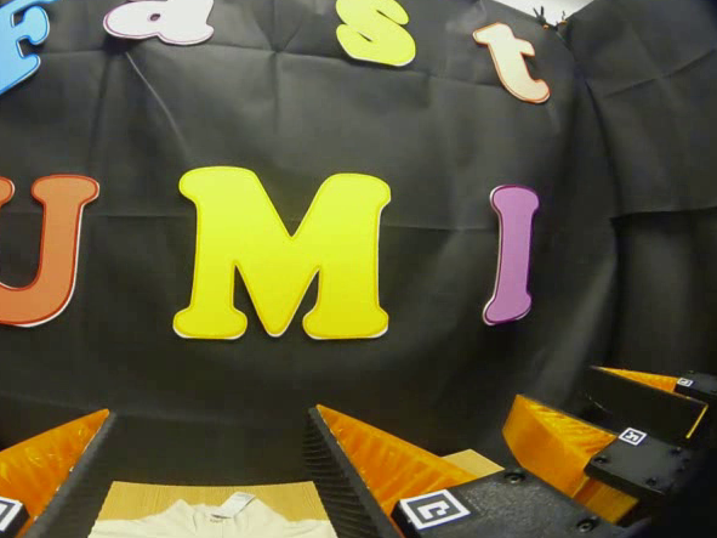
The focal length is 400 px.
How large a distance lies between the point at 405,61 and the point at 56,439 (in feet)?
2.779

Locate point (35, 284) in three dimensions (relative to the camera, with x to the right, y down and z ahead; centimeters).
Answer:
(-50.0, 3.6, 45.5)

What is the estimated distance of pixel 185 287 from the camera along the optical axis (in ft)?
1.771

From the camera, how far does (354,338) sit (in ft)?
2.060

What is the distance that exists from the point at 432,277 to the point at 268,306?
0.294m

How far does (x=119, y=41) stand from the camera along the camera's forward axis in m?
0.504

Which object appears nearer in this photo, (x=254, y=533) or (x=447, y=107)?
(x=254, y=533)

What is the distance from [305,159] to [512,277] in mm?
476

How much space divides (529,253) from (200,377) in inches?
26.75

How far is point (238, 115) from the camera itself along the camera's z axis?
0.581m

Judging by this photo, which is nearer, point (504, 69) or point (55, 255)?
point (55, 255)

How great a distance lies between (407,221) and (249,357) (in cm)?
36.5

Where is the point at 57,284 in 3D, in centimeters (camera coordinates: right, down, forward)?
(-46.0, 3.4, 46.9)

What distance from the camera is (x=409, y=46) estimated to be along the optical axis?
2.326 ft

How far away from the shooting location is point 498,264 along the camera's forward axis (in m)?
0.738

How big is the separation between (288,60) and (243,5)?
0.620 feet

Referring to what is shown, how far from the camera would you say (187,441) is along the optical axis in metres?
0.532

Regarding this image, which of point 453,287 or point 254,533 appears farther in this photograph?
point 453,287

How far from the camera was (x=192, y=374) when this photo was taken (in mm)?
539

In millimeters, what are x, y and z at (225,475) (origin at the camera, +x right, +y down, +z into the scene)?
(-194, 409, 555)

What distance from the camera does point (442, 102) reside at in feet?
2.370
